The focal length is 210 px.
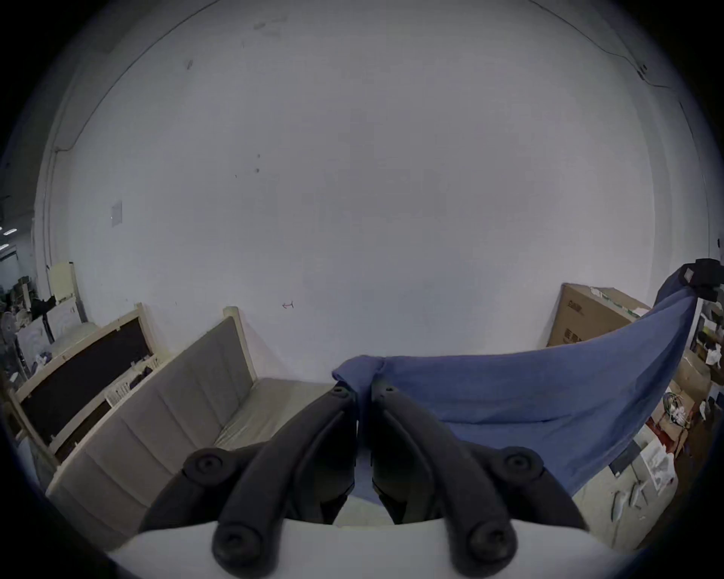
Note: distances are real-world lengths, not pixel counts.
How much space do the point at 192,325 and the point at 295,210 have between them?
0.834 metres

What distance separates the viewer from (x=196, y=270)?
2.642ft

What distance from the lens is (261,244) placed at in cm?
75.9

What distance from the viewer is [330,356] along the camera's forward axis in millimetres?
894

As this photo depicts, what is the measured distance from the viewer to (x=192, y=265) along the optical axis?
2.620 feet

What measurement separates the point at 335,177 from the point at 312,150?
0.136 metres

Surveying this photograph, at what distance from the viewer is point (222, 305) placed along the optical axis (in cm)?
84.9

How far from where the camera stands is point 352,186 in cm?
67.9

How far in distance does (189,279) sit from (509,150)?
1.493 meters

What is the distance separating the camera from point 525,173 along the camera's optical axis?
597 mm

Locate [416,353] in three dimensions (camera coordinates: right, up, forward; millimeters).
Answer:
(231, -267, 867)

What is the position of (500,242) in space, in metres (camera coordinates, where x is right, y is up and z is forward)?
(0.530, 0.184, 0.702)

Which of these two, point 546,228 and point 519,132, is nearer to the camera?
point 519,132

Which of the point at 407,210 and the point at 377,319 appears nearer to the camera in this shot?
the point at 407,210

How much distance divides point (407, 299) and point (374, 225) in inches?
11.79

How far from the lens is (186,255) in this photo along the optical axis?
2.571ft

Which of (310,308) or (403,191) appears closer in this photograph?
(403,191)

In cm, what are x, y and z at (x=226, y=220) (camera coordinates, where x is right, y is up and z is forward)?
(-55.5, 28.6, 73.2)

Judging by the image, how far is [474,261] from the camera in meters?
0.733

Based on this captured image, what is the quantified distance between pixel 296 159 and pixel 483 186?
68.1cm

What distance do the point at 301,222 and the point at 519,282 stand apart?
89.9 cm
